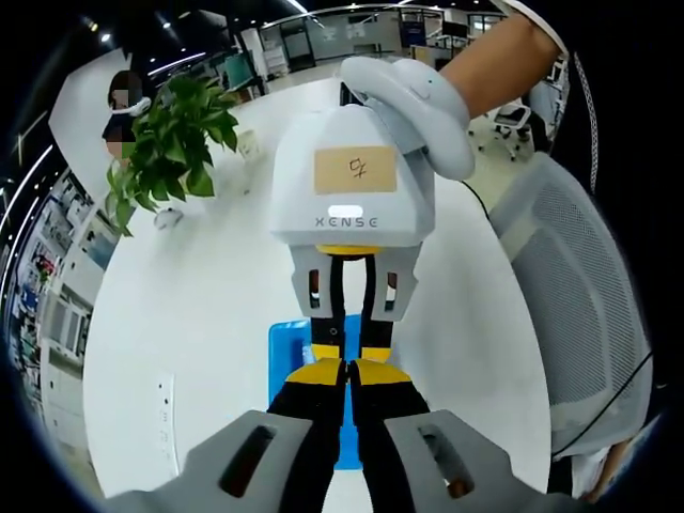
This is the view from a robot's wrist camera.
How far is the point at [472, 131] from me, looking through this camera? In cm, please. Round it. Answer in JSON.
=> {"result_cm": 182}
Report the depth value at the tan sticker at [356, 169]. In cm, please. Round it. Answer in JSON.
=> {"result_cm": 7}
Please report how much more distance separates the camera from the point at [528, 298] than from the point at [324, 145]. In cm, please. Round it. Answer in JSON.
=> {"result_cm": 24}
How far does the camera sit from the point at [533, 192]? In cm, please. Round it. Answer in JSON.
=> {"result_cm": 26}
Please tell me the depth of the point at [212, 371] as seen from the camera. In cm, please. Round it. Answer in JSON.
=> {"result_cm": 27}
